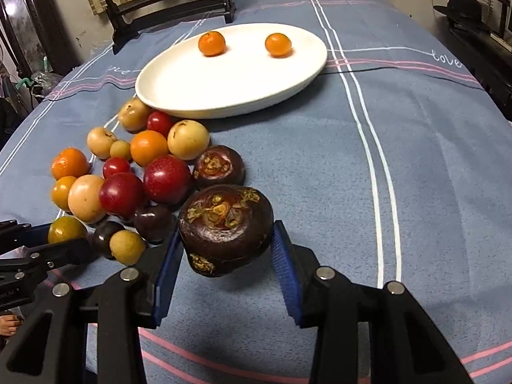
The dark fruit at pixel (226, 222) has a depth from the camera of 11 cm.
Measured across, the red fruit at pixel (167, 176) comes to 4 cm.
Between the white plate at pixel (182, 83) and the red fruit at pixel (167, 176), the more distant from the lens is the white plate.
From the image, the width of the dark fruit at pixel (226, 222) is estimated at 5 cm.
The range from the camera to the orange oval fruit at pixel (211, 41) is 35 cm.
